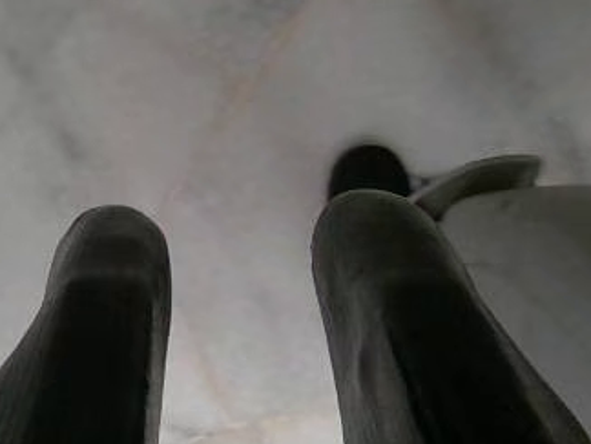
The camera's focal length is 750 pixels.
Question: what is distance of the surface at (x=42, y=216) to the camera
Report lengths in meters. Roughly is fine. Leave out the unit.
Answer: 0.63

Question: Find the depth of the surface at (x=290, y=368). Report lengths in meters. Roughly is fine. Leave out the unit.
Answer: 0.65

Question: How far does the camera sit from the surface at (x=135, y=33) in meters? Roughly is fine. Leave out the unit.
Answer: 0.61

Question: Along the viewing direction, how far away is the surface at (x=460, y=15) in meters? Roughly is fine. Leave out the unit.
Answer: 0.62

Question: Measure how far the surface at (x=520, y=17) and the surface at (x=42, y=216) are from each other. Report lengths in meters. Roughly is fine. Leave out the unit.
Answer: 0.43

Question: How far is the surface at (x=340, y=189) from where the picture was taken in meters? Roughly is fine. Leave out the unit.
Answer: 0.63

